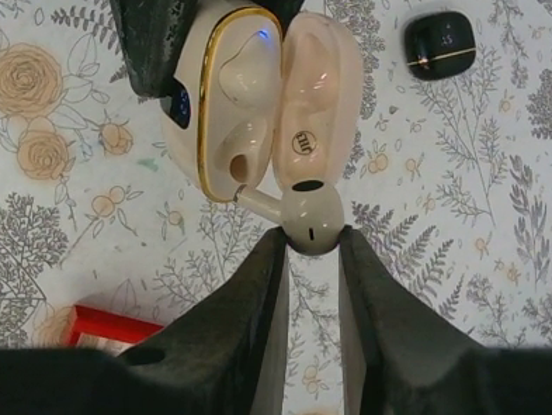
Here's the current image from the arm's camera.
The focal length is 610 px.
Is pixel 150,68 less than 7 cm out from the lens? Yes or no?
no
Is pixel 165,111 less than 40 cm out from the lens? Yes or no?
yes
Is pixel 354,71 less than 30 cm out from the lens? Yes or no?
yes
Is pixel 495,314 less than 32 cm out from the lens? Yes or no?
no
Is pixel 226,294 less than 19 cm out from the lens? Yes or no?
yes
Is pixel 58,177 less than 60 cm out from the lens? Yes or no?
yes
